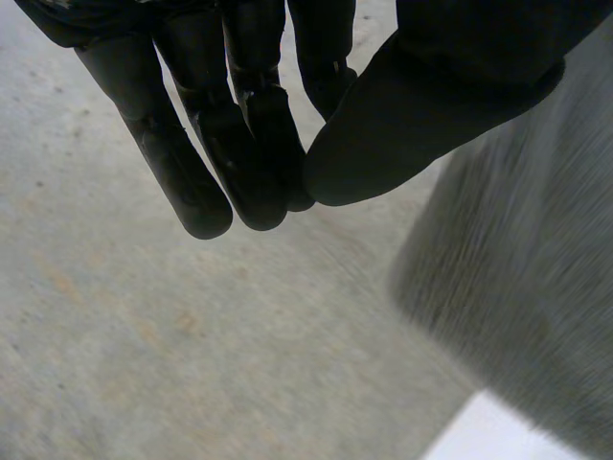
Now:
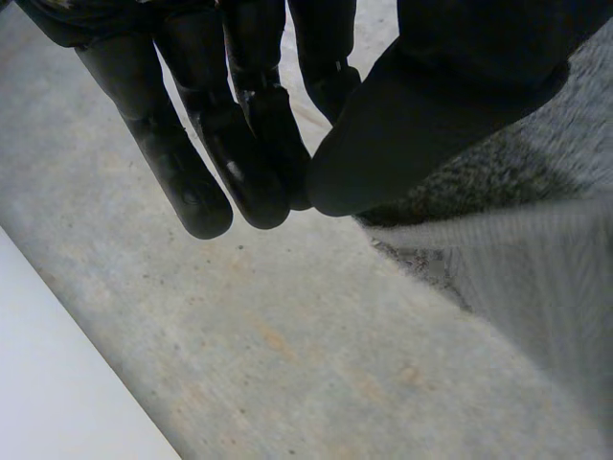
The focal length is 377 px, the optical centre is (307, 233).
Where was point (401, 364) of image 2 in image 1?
[180, 313]
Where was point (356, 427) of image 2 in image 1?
[129, 366]
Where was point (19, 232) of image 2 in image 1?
out of view
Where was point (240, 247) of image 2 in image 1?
[40, 184]
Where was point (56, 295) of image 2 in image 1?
out of view
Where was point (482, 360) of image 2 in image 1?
[249, 315]
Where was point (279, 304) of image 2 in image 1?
[71, 247]
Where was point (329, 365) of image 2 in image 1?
[113, 309]
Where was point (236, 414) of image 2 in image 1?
[8, 350]
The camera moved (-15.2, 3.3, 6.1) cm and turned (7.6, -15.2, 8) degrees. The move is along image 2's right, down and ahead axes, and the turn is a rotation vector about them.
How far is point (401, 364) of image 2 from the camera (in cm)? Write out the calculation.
Match in image 1: (180, 313)
Lens distortion: small
Corrected for the turn = (180, 313) rotated by (-7.6, 15.2, -8) degrees = (297, 372)
Parallax in x = 297 - 401 = -104 px
Pixels from centre = 297 - 307 = -10 px
Depth = (focal length × move right - pixels from centre × move ahead) / parallax = (377 × (-15.2) - (-10) × 6.1) / (-104) = (-5730.4 - (-61)) / (-104) = -5669.4 / (-104) = 54.5 cm
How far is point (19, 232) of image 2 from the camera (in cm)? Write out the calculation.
Match in image 1: out of view, so can't triangulate
Depth ≈ 78.3 cm
